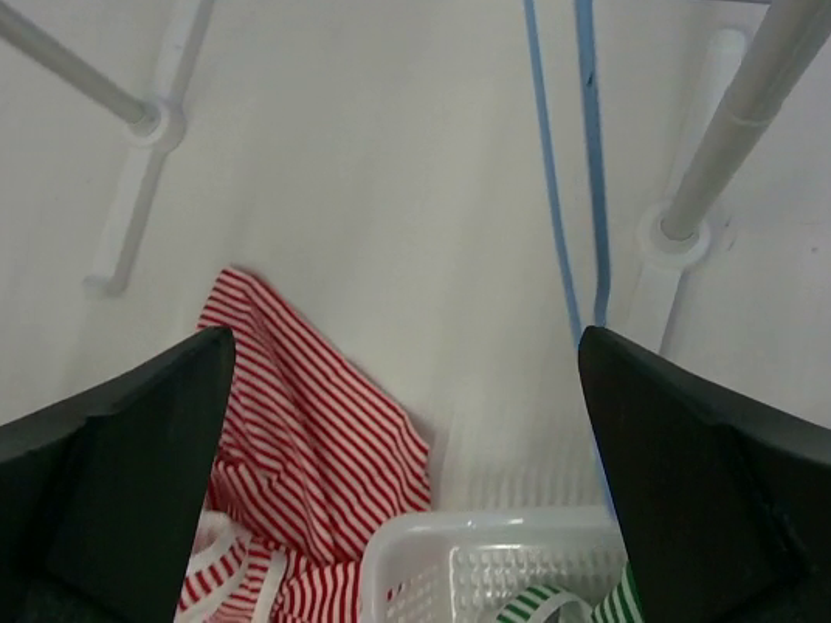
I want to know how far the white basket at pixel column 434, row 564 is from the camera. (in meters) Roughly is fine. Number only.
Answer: 0.46
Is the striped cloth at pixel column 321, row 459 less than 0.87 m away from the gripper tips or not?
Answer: yep
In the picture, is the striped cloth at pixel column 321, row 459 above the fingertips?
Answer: nope
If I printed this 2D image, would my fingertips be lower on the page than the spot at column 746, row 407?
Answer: nope
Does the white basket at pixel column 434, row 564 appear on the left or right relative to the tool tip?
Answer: right
